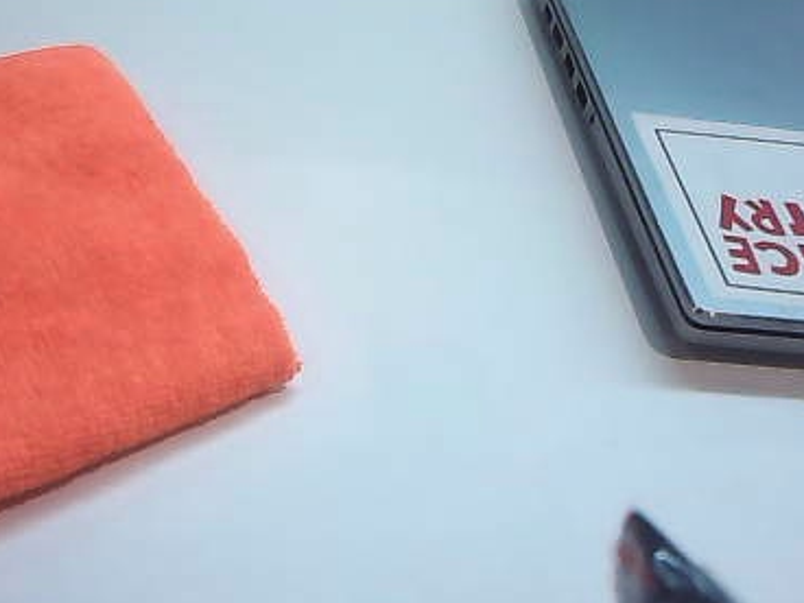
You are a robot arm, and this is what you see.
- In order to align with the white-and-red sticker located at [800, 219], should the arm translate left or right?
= right
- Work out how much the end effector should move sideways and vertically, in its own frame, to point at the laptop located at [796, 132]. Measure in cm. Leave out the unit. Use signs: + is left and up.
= -17.8, -8.7
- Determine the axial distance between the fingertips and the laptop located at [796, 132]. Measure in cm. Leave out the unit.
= 25.7
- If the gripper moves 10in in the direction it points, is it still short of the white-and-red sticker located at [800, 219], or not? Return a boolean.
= False
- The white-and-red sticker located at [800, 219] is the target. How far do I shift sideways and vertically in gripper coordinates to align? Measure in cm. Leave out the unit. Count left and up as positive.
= -16.1, -9.3
